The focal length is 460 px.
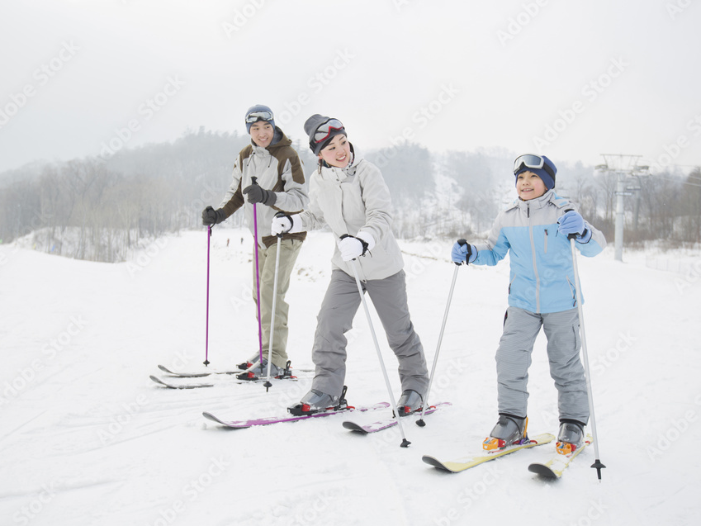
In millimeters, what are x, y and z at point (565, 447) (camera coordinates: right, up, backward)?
(1162, -1002, -2458)

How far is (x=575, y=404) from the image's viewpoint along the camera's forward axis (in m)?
2.61

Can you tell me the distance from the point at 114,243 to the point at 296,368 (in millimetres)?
46721

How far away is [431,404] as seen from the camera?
3.38m

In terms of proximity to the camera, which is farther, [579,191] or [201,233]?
[201,233]

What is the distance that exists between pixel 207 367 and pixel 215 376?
427 mm

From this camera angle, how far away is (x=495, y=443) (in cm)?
247

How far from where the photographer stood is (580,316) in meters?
2.34

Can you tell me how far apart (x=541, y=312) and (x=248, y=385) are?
92.4 inches

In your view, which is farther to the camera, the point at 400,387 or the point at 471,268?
the point at 471,268

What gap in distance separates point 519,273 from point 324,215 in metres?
1.45

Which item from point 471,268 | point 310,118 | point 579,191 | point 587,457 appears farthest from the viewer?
point 579,191

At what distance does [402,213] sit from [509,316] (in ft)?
249

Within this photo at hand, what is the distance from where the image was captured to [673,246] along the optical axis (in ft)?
109

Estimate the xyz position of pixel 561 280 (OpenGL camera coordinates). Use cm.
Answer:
(121, -10, -261)

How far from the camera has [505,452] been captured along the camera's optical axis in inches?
95.0

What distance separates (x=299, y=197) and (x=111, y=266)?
29.2 ft

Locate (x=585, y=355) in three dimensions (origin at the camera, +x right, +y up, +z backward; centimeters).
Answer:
(122, -48, -234)

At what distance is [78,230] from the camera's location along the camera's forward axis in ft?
147

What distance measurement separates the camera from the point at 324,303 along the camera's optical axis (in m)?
3.19

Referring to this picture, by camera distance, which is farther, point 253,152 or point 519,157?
point 253,152

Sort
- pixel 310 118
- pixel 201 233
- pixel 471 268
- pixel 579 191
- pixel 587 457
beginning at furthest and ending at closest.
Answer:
pixel 201 233 → pixel 579 191 → pixel 471 268 → pixel 310 118 → pixel 587 457

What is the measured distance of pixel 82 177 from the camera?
49.1m
